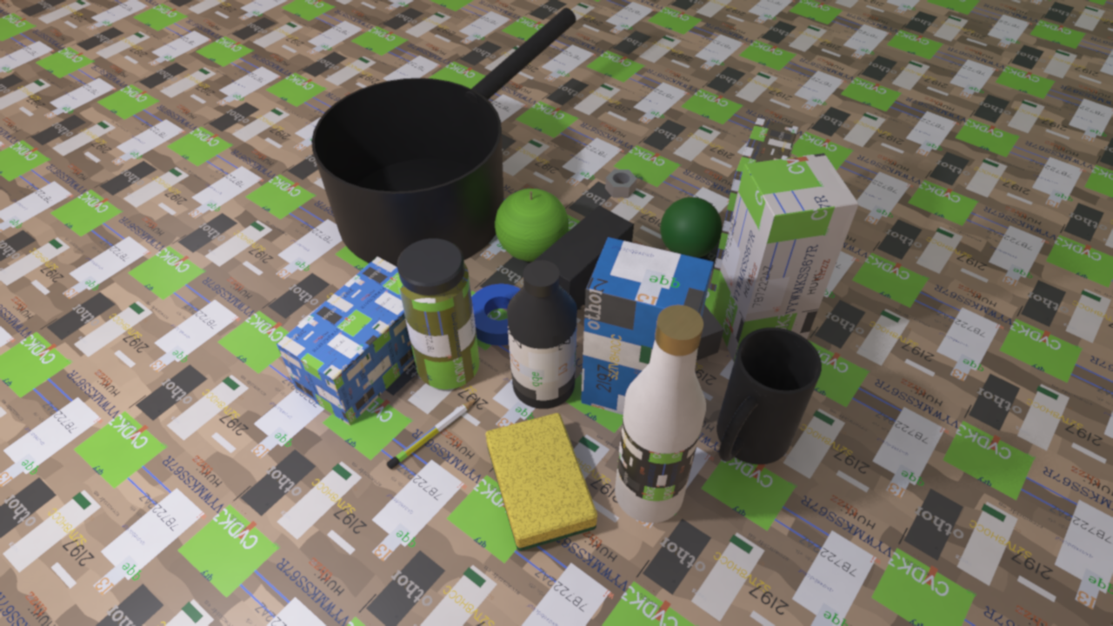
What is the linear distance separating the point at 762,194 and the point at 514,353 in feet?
0.827

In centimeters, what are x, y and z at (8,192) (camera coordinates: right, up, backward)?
(-65.8, 14.4, -95.2)

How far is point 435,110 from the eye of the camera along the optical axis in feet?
3.064

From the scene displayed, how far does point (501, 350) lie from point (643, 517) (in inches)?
8.87

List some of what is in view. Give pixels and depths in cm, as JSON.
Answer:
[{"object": "box", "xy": [351, 343], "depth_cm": 70.7}]

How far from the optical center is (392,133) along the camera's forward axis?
0.949m

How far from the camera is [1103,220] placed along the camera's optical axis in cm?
91.9

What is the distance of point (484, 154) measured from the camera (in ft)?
3.084

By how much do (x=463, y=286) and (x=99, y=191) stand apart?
560 mm

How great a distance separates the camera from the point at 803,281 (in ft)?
2.332

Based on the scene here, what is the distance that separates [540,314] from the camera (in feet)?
2.169

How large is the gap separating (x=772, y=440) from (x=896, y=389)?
0.170m

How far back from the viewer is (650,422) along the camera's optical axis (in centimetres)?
56.8

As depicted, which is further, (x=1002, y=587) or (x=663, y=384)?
(x=1002, y=587)

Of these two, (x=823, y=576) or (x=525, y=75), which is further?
(x=525, y=75)

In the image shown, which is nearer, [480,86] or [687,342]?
[687,342]

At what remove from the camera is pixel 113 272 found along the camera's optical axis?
2.842ft

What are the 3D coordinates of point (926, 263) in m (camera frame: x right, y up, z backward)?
(0.408, 0.055, -0.874)
